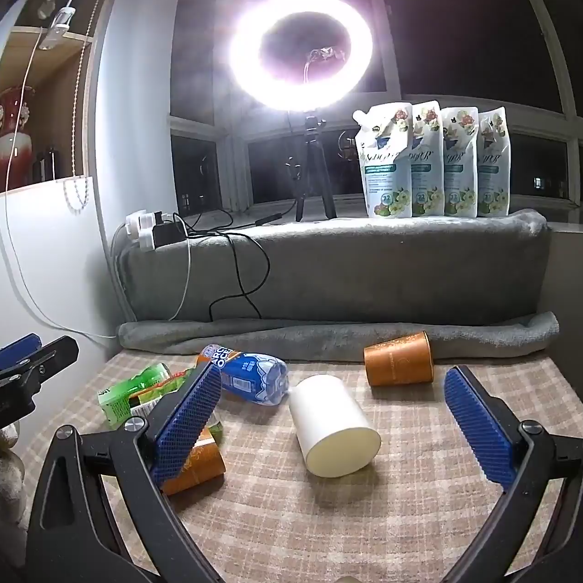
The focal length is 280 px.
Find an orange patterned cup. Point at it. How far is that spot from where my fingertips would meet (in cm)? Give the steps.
Where the fingertips would meet: pixel (333, 365), depth ~ 12.9 cm
Orange patterned cup: pixel (403, 360), depth ~ 33.0 cm
Ahead = object depth - fingertip depth = 33.0 - 12.9 = 20.1 cm
Right of the fingertips ~ 8.7 cm
Down from the fingertips ~ 5.3 cm
Straight-line distance = sqrt(ahead**2 + right**2 + down**2) = sqrt(20.1**2 + 8.7**2 + 5.3**2) = 22.5 cm
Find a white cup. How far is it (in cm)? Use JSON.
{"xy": [337, 441], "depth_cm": 21.5}
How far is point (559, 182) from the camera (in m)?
0.942
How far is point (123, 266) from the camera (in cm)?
48.2
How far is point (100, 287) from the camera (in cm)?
48.2
